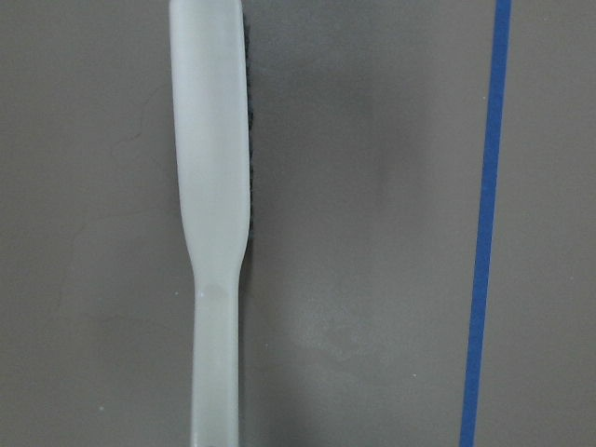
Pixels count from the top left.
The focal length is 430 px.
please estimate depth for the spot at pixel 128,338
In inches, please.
11.7 inches.
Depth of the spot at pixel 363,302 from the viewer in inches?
11.6 inches.
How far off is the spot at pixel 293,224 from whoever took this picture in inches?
11.4 inches.
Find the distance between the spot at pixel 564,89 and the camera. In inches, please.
11.0 inches.
